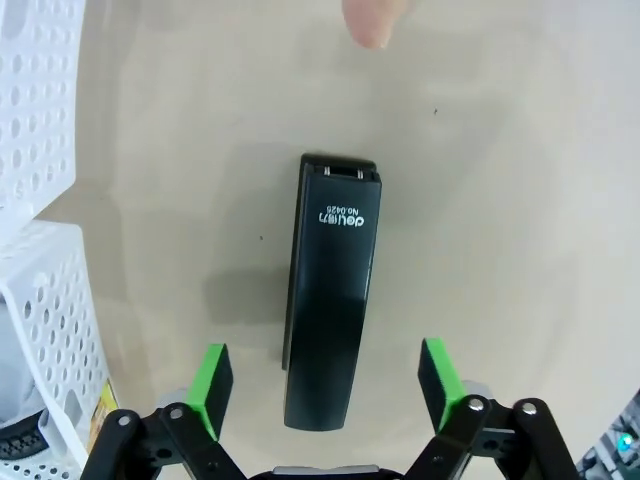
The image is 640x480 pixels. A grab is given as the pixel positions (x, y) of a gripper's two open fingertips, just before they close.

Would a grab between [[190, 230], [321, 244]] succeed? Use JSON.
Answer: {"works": false, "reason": "finger_hits_object"}

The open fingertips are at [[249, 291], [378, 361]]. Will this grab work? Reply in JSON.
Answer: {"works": true}

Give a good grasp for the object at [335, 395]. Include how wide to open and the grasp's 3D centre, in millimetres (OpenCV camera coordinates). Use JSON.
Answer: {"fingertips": [[267, 285], [380, 295]], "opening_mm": 50, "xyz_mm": [2, 20, 159]}

